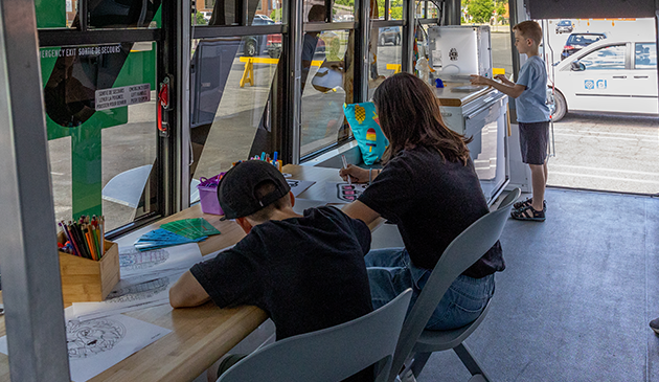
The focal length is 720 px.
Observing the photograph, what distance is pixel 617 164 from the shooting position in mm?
7517

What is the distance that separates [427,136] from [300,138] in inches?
71.0

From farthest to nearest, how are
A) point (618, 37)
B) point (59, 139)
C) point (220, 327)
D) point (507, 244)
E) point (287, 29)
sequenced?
1. point (618, 37)
2. point (507, 244)
3. point (287, 29)
4. point (59, 139)
5. point (220, 327)

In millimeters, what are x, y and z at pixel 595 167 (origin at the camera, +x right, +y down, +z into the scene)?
(2727, -236, 7349)

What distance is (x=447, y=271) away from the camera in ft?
6.27

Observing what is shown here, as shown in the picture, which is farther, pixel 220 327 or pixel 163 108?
pixel 163 108

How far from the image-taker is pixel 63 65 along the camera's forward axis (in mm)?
2350

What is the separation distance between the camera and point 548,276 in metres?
4.19

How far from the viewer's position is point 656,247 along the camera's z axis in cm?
471

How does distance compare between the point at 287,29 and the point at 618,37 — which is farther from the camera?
the point at 618,37

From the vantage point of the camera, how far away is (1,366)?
1488mm

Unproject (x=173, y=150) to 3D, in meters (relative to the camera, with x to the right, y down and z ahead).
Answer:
(-0.64, -0.17, 2.98)

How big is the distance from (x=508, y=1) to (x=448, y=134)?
424 cm

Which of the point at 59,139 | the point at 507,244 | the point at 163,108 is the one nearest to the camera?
the point at 59,139

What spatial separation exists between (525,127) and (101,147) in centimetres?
367

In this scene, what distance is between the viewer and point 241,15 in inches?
133

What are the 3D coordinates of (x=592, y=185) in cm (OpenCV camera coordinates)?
(240, -5, 654)

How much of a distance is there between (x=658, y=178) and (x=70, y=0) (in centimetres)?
604

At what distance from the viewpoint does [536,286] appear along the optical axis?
4.04 m

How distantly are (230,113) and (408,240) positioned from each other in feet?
4.39

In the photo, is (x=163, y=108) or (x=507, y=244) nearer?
(x=163, y=108)

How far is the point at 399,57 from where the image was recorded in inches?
230

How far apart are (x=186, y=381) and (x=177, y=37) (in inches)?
66.5
